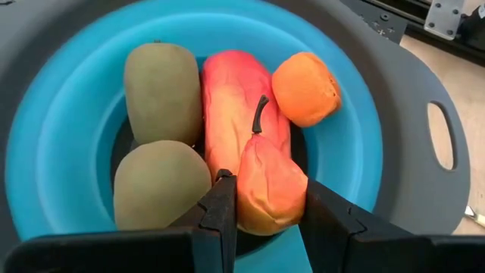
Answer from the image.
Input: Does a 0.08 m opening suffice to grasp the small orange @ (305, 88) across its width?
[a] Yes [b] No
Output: [a]
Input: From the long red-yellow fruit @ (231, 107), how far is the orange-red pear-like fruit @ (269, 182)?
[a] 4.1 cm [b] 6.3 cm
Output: [b]
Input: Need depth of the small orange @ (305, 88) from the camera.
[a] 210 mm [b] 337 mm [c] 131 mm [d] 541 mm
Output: [c]
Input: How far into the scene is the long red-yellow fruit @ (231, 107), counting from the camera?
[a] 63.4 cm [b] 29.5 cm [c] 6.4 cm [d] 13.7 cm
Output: [d]
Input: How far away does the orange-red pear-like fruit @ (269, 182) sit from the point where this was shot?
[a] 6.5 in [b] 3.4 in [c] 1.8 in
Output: [b]
